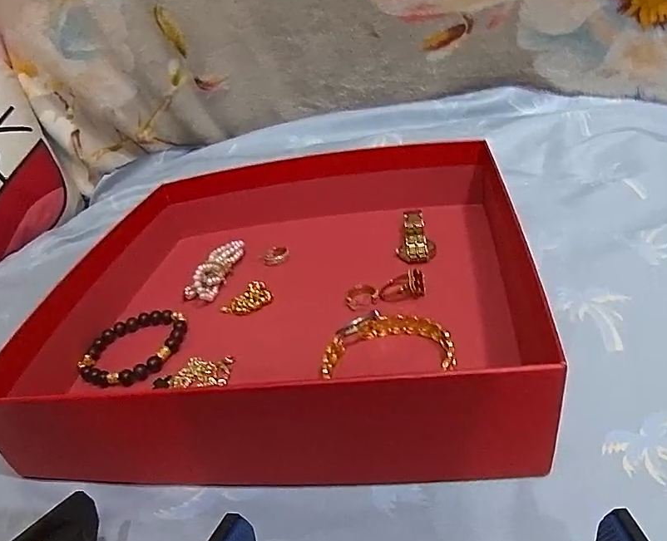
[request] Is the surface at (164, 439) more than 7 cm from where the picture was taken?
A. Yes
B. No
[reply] A.
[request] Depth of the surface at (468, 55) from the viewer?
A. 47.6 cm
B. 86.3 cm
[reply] A.
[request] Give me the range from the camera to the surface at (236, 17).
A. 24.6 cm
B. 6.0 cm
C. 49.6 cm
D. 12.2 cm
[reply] C.
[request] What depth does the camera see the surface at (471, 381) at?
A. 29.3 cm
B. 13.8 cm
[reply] B.
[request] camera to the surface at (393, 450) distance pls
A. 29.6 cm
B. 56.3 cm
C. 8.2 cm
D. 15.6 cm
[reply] D.
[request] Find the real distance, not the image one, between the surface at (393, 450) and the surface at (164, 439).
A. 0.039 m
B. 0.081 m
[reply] B.
